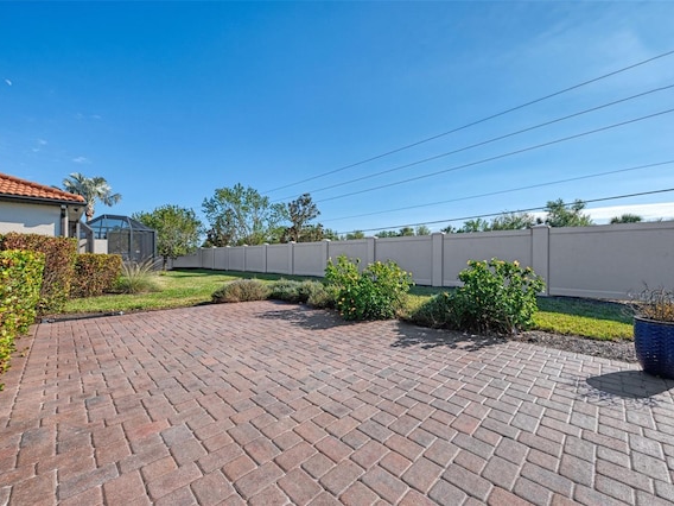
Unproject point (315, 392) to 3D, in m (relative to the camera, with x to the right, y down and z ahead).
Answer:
(-0.21, 1.38, 2.92)

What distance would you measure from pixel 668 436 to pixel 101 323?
325 inches

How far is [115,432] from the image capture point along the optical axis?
231 cm

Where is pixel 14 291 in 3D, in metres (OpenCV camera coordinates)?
(-3.90, 0.47, 3.79)

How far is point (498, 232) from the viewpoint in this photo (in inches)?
391

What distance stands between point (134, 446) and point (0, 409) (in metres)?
1.63

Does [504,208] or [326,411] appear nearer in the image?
[326,411]

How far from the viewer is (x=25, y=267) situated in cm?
466

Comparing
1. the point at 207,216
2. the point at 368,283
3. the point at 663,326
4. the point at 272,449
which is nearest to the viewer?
the point at 272,449

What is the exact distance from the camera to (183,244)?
2659 centimetres

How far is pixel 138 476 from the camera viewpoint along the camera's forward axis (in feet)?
5.96

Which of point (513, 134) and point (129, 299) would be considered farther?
point (513, 134)

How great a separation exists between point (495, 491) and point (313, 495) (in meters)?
1.02

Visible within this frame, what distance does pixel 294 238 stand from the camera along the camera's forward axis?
3065cm

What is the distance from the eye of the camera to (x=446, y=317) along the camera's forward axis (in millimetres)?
5295

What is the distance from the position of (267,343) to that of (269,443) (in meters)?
2.55

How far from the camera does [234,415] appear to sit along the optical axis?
2515 mm

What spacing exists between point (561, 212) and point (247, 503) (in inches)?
1397

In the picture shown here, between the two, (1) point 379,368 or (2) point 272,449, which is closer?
(2) point 272,449

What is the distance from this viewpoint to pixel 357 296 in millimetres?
6046

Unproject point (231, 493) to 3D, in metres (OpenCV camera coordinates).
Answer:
(-0.57, 1.33, 1.65)

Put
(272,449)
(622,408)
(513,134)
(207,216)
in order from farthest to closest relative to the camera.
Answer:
(207,216) > (513,134) > (622,408) > (272,449)

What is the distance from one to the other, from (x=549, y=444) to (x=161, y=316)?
7274 mm
